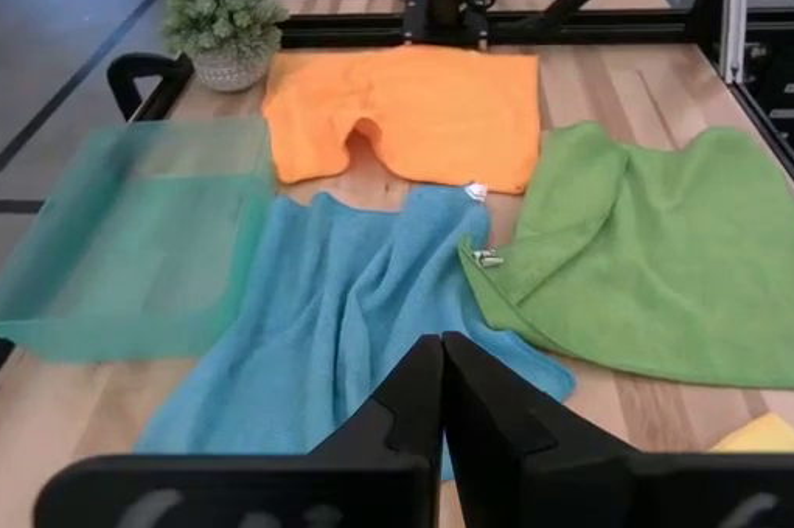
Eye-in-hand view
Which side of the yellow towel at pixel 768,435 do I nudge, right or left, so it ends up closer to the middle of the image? right
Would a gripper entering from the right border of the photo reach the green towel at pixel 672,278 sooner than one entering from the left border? yes
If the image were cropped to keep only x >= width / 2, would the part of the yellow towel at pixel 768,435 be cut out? no
